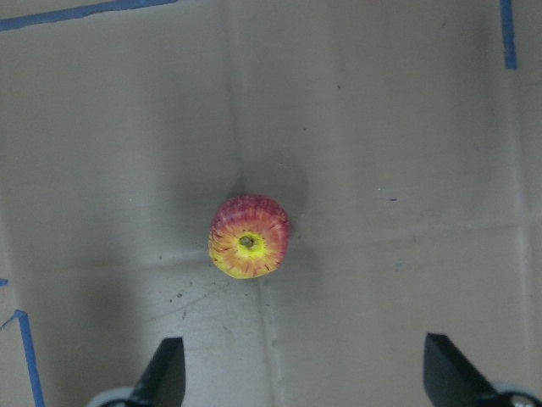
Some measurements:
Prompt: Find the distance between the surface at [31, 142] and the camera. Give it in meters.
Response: The depth is 0.337 meters.

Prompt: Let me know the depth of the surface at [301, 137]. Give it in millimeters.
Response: Looks like 328 millimeters.

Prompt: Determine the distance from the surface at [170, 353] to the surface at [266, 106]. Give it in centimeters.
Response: Estimated: 23.7 centimeters.

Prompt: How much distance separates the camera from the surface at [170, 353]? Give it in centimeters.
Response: The surface at [170, 353] sits about 13.1 centimeters away.

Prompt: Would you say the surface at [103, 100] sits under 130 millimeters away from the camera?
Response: no

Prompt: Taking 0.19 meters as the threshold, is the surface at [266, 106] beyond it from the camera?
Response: yes

